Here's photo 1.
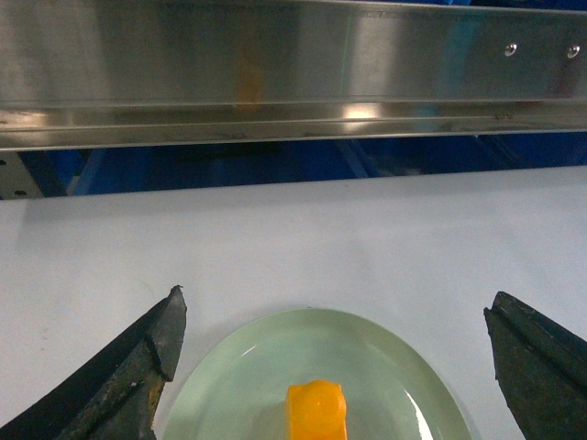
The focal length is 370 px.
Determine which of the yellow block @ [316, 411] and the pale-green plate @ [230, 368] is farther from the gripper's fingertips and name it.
pale-green plate
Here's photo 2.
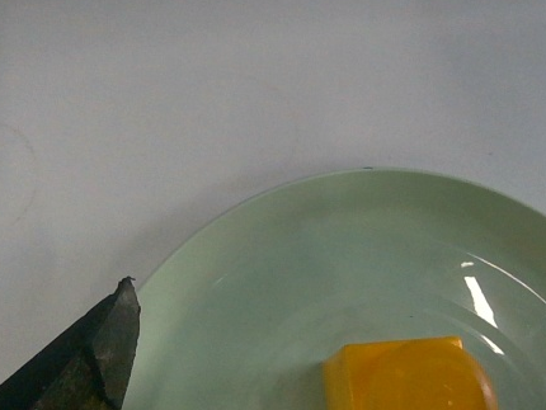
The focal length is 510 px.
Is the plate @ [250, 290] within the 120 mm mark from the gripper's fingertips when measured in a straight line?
yes
